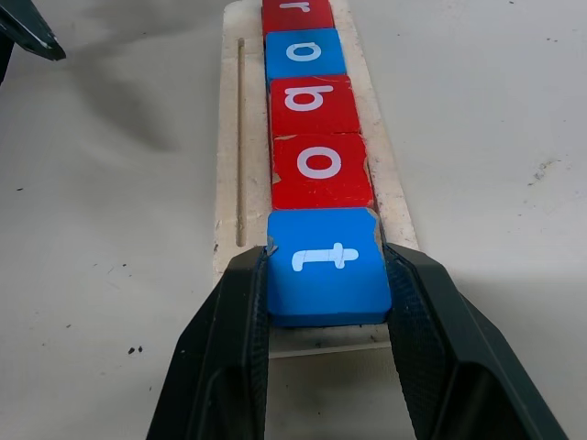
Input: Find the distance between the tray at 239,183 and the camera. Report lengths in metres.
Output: about 0.123 m
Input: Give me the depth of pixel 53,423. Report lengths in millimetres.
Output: about 90 mm
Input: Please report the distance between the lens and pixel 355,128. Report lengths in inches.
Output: about 4.7 in
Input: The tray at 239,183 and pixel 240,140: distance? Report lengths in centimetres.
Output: about 1.9 cm
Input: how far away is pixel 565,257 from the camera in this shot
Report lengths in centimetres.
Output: about 10.7 cm
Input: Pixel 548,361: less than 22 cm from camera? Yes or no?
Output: yes
